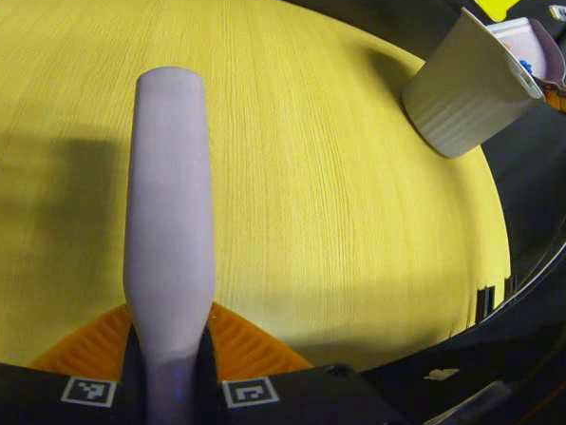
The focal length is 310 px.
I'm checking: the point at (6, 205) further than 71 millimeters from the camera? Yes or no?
Yes.
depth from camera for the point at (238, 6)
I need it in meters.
0.430 meters.
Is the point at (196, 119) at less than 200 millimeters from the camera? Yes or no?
Yes.
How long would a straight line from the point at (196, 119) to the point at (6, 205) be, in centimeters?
19.9 centimeters.
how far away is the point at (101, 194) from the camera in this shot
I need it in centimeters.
22.2 centimeters.
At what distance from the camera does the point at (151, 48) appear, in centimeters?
30.6 centimeters.
